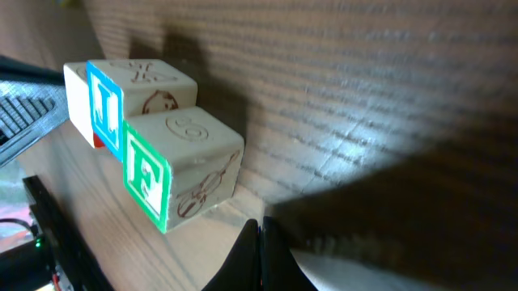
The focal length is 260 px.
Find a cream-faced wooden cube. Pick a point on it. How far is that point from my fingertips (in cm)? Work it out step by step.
Where the fingertips would meet: at (255, 240), depth ≈ 9.5 cm
Cream-faced wooden cube: at (184, 149), depth ≈ 7.9 cm
Ahead = object depth − fingertip depth = 7.9 − 9.5 = -1.6 cm
Right of the fingertips ≈ -2.2 cm
Down from the fingertips ≈ -3.3 cm
Total distance = √(ahead² + right² + down²) = √((-1.6)² + (-2.2)² + (-3.3)²) = 4.3 cm
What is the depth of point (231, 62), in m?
0.090
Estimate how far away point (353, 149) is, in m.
0.068
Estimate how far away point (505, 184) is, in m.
0.050
